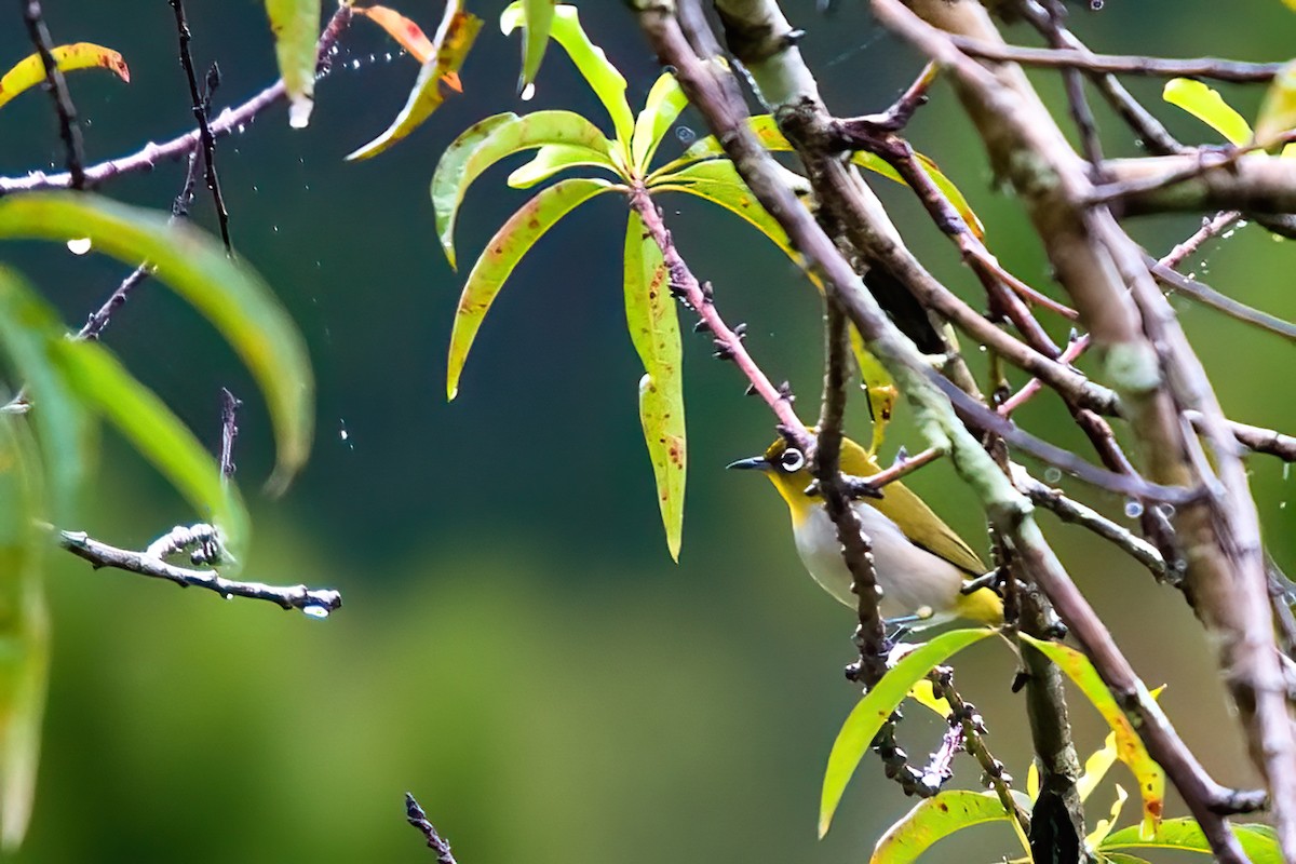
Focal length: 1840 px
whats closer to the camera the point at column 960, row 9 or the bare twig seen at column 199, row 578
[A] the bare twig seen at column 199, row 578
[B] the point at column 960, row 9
B
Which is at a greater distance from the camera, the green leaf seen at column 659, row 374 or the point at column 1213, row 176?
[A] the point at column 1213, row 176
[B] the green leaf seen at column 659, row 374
B
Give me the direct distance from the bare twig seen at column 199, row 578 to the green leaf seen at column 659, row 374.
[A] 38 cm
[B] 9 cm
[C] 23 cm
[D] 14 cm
D
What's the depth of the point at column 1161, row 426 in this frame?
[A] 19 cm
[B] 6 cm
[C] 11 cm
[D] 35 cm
D
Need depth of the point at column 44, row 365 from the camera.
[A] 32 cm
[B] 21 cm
A
